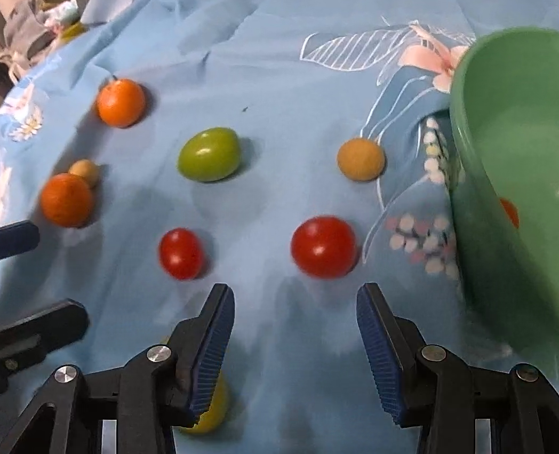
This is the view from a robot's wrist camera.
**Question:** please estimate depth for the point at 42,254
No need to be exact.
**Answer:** 8 inches

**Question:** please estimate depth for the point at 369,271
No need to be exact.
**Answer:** 6 inches

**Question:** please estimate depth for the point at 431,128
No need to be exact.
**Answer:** 6 inches

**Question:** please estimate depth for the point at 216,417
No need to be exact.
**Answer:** 5 inches

